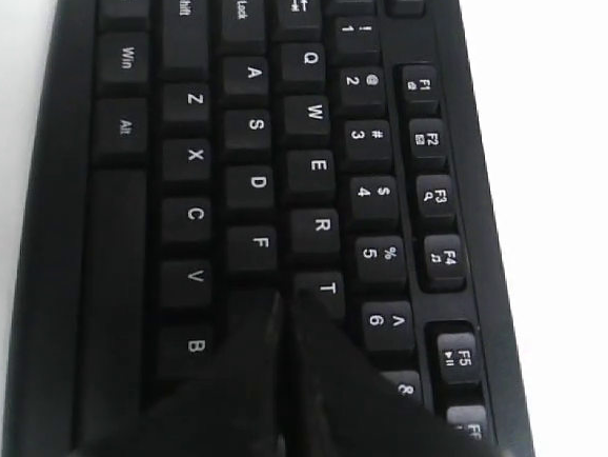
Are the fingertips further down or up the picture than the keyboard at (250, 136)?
Down.
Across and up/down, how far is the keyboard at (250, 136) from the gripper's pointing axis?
Left 1.0 cm / up 3.8 cm.
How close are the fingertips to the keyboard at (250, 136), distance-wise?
7.1 cm.
